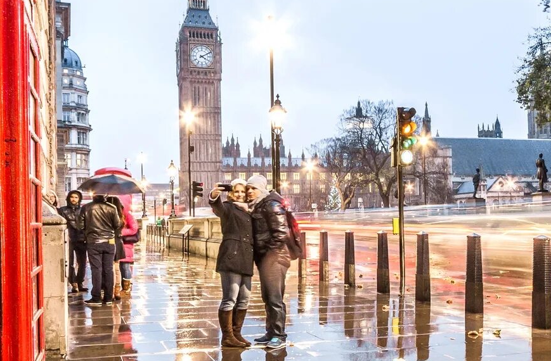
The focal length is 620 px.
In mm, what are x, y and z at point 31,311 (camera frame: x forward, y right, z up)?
(3242, -1298, -701)

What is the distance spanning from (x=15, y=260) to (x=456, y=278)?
11776mm

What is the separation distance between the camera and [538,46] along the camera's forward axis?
105 feet

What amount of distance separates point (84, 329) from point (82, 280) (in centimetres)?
424

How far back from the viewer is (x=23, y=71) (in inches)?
124

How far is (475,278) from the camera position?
331 inches

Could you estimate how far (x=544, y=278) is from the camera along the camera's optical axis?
7.41 metres

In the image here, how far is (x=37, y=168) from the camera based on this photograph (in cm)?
392

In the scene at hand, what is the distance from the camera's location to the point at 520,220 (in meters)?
32.1

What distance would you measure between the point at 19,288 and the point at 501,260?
15551 millimetres

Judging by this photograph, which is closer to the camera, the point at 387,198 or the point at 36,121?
the point at 36,121

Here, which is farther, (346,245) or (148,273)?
(148,273)

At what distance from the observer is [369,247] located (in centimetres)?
2344

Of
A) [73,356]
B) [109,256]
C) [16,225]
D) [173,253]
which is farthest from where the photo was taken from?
[173,253]

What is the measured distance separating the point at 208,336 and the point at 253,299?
346 cm

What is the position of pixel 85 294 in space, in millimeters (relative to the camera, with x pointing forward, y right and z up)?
(11789, -3657, -2213)

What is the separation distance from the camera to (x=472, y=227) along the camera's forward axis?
3005cm

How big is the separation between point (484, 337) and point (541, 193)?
161ft

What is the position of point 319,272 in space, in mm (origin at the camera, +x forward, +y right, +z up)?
(13751, 972, -2088)

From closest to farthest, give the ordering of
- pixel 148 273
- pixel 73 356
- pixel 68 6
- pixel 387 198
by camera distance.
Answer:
pixel 73 356
pixel 148 273
pixel 68 6
pixel 387 198

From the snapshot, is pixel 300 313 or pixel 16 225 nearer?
pixel 16 225

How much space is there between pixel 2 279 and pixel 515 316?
7308 millimetres

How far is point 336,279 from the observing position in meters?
13.2
